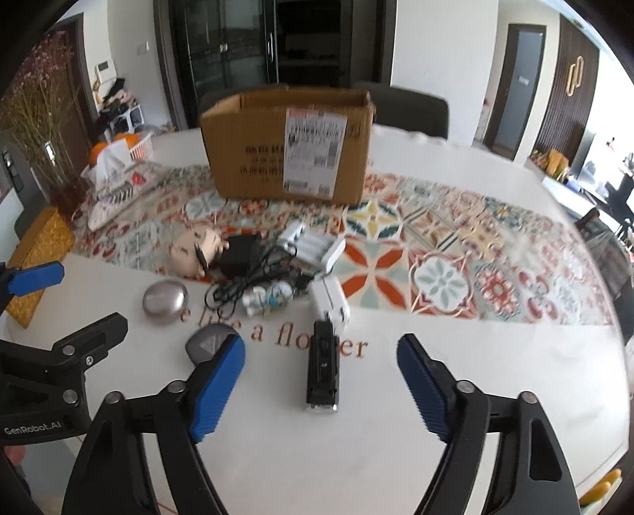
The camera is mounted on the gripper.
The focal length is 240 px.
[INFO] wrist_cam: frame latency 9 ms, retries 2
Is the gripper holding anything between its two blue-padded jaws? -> No, nothing is gripped.
How far is the patterned tile-print runner at (436, 253) from me, looking through this camera? (Unit: mm) Answer in a sentence. -> The distance between the camera and the patterned tile-print runner at (436, 253) comes out to 306mm.
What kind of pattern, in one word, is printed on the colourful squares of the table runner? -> Floral
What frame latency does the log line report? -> The log line reports a frame latency of 9 ms.
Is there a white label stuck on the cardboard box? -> Yes, on its side.
